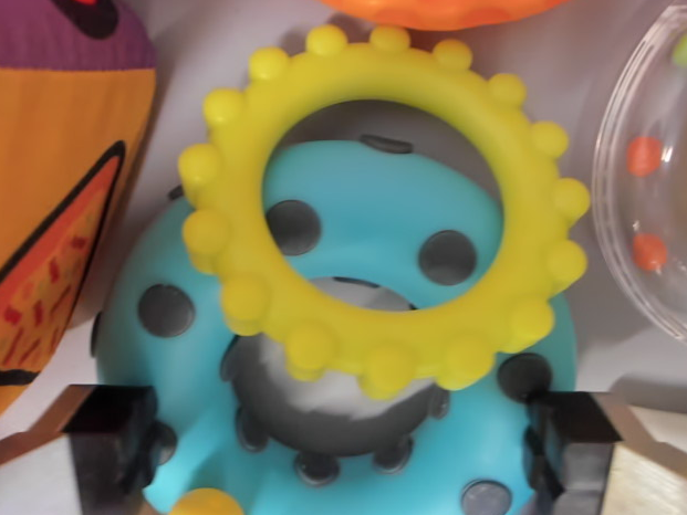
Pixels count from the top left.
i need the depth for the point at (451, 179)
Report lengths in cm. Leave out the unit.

9.8

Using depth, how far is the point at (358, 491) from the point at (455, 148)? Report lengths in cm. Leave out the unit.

7.4

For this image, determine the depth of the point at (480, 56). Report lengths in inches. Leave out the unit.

4.5

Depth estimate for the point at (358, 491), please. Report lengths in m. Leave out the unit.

0.117

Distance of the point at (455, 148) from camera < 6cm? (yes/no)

no

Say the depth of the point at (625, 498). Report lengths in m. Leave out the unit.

0.088

